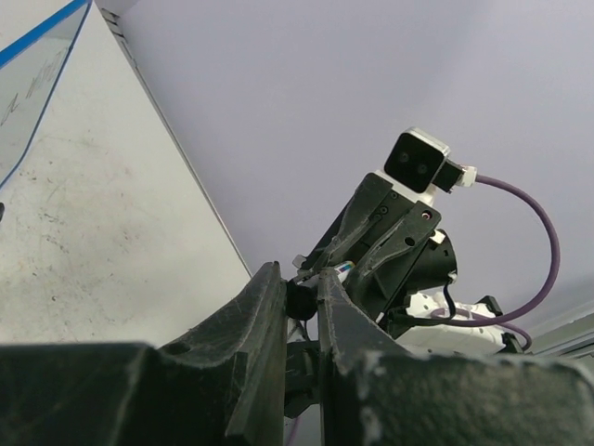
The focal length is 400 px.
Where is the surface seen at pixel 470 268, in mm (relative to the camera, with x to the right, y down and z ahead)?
(339, 88, 769)

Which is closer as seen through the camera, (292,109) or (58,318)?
(58,318)

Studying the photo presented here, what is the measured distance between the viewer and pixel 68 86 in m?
0.611

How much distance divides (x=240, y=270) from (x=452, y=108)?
1.668 feet

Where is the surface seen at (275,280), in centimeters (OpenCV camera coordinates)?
(-0.6, 1.7, 12.2)

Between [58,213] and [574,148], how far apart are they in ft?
2.670

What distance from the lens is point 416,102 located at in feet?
2.472

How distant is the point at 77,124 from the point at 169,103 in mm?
330

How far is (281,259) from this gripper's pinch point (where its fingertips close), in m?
0.729

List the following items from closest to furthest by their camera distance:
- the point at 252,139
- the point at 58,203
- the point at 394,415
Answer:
1. the point at 394,415
2. the point at 58,203
3. the point at 252,139

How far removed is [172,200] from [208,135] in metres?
0.232

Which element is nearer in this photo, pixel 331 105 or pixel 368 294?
pixel 368 294

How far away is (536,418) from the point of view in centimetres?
3.0

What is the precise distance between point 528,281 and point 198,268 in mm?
614

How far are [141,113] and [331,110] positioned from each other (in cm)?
36.0

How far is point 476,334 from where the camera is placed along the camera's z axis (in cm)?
48.1

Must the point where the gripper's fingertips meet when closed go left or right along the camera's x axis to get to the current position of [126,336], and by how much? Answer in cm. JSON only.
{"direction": "left", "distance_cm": 20.3}

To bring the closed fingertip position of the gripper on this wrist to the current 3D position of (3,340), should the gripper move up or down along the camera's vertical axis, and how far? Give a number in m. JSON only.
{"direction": "down", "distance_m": 0.086}

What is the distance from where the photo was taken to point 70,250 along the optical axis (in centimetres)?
47.4

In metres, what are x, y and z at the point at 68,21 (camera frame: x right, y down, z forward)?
(-0.160, -0.141, 0.288)

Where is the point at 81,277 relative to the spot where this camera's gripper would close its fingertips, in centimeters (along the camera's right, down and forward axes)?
(-24.9, 4.4, 32.0)

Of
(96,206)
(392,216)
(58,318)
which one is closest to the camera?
(392,216)

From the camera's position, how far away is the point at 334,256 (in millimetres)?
238

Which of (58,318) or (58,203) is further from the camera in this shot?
(58,203)

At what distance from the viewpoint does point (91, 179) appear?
22.05 inches

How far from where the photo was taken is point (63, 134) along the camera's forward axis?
556 mm

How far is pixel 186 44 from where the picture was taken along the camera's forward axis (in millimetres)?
864
